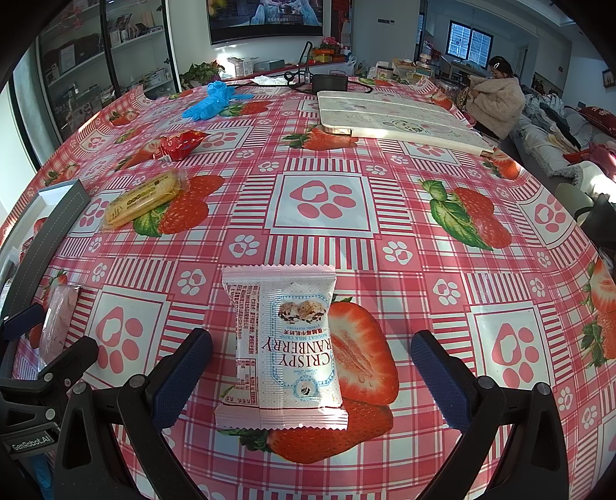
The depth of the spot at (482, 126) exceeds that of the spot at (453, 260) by 1.10 m.
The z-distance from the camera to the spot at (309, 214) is 0.16 m.
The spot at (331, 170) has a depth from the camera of 0.19 m.
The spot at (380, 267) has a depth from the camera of 0.14 m.
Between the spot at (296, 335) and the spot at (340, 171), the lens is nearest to the spot at (296, 335).
